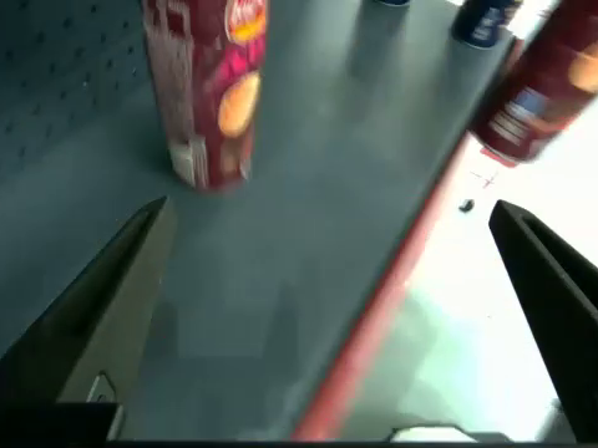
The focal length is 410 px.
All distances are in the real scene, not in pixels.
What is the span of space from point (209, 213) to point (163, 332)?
101 millimetres

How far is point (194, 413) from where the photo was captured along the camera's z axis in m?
0.251

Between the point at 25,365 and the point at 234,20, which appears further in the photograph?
the point at 234,20

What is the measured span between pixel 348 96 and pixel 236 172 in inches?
6.96

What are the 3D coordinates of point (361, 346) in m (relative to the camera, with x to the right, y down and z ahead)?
(0.044, 0.088, 0.290)

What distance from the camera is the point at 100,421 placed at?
62 millimetres

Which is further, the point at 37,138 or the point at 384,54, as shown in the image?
the point at 384,54

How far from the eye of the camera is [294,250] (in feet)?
1.056

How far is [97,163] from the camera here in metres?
0.347

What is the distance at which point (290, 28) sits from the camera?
19.39 inches

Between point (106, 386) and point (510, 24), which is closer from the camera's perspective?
point (106, 386)

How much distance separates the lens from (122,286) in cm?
9.0

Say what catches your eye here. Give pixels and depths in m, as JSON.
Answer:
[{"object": "standing can", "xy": [206, 93], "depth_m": 0.245}, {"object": "held can", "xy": [561, 75], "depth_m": 0.259}]

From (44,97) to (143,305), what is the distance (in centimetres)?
29.1

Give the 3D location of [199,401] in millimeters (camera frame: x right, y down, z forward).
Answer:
(-63, 112, 255)

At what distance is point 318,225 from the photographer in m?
0.336

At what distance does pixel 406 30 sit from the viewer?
51.5cm

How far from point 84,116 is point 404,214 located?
290 millimetres
